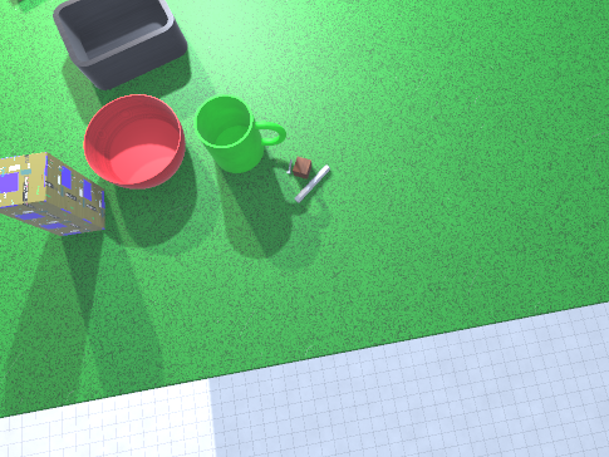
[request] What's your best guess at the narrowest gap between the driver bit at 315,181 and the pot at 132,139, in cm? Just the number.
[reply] 16.0
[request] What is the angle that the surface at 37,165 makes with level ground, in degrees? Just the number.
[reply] 0
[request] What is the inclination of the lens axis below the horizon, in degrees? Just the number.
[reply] 77
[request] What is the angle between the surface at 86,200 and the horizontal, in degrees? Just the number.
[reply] 90
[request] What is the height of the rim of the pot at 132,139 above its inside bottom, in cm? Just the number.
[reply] 5.3
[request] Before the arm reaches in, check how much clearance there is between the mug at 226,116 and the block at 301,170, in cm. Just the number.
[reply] 2.8
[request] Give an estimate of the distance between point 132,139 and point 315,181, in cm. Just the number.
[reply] 26.7
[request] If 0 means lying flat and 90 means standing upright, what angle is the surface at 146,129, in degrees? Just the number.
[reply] 0
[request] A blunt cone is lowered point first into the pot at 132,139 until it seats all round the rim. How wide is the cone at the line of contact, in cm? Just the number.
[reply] 12.3
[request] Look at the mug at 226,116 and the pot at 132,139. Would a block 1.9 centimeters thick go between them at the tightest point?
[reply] Yes
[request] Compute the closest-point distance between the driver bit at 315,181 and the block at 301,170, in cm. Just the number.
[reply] 0.6
